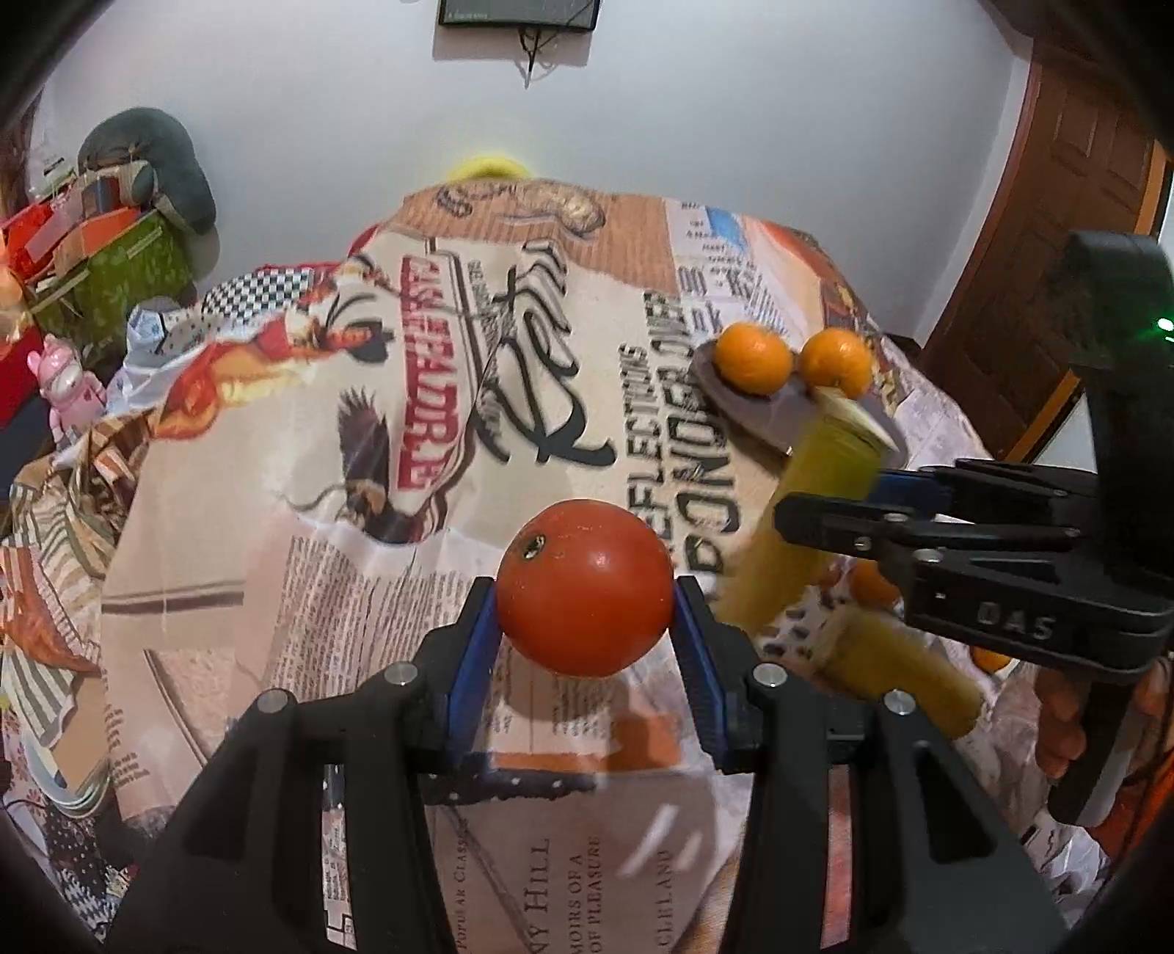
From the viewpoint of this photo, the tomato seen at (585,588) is 10.2 cm away.
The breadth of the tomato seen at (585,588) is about 4.6 cm.
